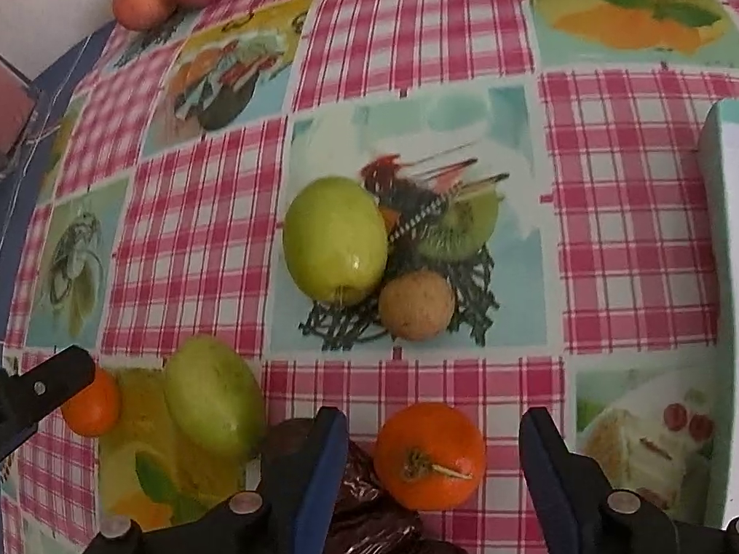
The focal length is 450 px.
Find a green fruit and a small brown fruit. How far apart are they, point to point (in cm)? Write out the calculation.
Green fruit: pixel (334, 238), depth ≈ 14.9 cm
Small brown fruit: pixel (417, 305), depth ≈ 14.7 cm
Offset in the image plane ≈ 3.6 cm
Depth offset = 14.9 - 14.7 = 0.2 cm
Distance = sqrt(offset in the image plane^2 + depth offset^2) = sqrt(3.6^2 + 0.2^2) = 3.6 cm
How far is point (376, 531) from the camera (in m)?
0.133
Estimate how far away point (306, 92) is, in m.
0.212
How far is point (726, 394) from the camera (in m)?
0.115
